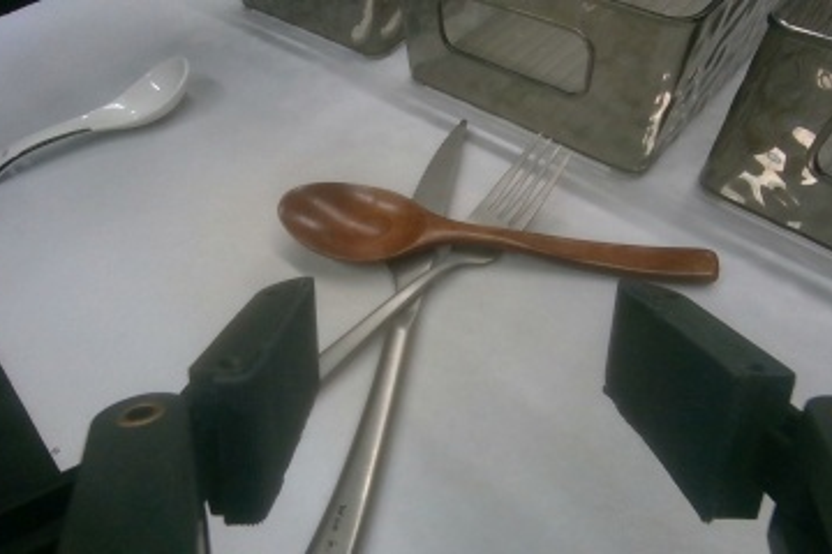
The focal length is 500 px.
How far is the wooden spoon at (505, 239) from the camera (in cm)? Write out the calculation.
Actual size ≈ 18.2 cm
Edges: (277, 214), (716, 263)
Apparent size = sqrt((716 - 277)^2 + (263 - 214)^2) = 442 px
Depth = focal length * actual size / apparent size = 500 * 18.2 / 442 = 20.6 cm
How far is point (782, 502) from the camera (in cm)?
6.5
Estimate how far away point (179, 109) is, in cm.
30.9
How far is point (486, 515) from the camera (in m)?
0.16
